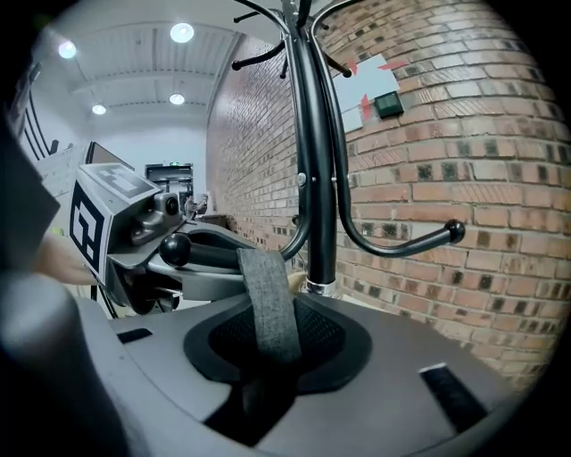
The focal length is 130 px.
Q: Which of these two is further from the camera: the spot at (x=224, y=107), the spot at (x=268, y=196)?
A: The spot at (x=224, y=107)
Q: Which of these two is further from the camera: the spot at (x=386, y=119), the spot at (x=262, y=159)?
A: The spot at (x=262, y=159)
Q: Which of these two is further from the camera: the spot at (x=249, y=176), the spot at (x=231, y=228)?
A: The spot at (x=231, y=228)
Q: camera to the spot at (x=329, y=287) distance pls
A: 0.143 m
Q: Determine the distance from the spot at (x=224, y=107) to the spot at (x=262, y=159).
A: 2.138 m
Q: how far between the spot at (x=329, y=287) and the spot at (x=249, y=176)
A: 1.254 m
